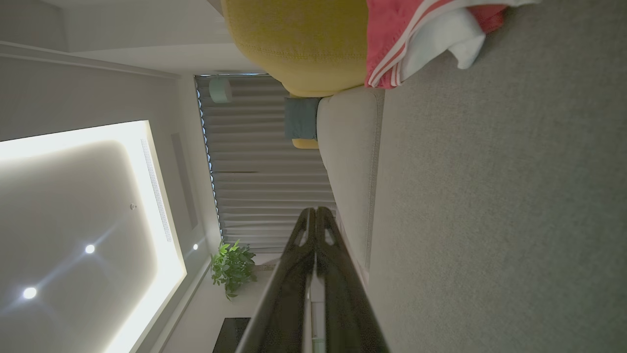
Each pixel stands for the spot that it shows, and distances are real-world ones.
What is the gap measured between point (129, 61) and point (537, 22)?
9.631 ft

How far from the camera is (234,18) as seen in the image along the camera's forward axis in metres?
0.449

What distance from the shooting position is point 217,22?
1.564 meters

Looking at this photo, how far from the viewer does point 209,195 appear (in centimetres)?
410.9

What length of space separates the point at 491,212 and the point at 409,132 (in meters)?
0.138

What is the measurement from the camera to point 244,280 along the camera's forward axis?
3.656 metres

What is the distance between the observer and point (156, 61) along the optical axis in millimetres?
2194

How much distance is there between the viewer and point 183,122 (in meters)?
3.670

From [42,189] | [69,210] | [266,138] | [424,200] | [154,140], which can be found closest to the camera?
[424,200]

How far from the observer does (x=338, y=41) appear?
0.462 meters

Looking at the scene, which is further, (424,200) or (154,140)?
(154,140)

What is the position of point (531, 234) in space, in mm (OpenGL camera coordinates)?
(118, -21, -128)

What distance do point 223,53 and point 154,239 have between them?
237.0 centimetres

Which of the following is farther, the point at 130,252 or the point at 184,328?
the point at 184,328

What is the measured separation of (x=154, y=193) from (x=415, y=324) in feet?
11.296

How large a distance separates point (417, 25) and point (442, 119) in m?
0.080

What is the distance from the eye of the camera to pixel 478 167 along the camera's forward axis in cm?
16.3

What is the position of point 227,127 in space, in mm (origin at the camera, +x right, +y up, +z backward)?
(-1338, 1066, -3732)

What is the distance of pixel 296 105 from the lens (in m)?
2.741

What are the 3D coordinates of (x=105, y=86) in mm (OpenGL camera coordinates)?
(-1997, 1054, -2235)

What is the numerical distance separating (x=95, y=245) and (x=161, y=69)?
6.730 feet

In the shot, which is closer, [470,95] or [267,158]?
[470,95]

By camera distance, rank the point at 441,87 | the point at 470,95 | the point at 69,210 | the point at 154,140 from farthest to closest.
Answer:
the point at 154,140, the point at 69,210, the point at 441,87, the point at 470,95
